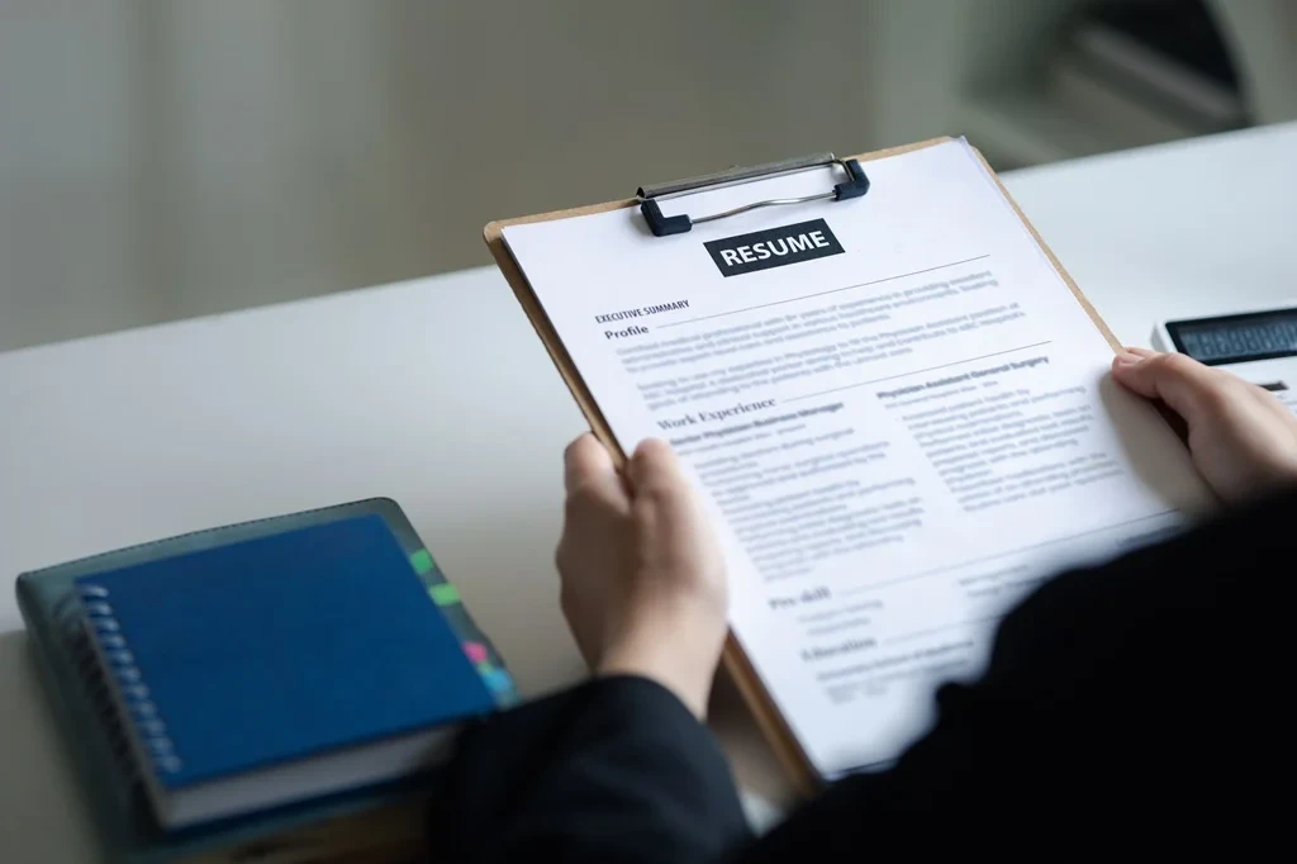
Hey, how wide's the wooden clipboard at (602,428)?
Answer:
24.9 cm.
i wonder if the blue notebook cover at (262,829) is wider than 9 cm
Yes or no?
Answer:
Yes.
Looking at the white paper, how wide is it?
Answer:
21.9 cm.
